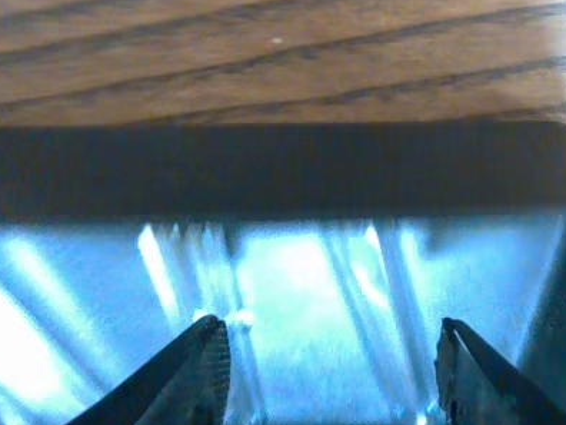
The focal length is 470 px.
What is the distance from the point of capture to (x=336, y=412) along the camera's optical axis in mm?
152

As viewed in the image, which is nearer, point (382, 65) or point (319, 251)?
point (382, 65)

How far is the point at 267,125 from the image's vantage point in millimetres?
97

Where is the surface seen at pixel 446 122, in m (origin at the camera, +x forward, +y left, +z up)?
(0.093, -0.034, 0.019)

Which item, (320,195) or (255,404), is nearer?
(320,195)

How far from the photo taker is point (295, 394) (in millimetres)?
147

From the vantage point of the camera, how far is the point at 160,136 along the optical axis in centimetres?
9.2

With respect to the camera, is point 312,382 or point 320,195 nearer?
point 320,195

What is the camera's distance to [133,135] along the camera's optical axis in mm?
95

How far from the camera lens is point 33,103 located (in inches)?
3.85

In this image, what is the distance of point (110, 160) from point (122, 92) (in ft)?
0.074

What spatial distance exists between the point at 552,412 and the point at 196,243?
0.271ft

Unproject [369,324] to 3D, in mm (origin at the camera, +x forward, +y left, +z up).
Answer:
(128, -24, -31)

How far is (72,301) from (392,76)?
0.100 m

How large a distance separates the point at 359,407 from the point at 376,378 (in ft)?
0.049

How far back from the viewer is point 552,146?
0.252 ft

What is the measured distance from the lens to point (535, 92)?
3.49 inches
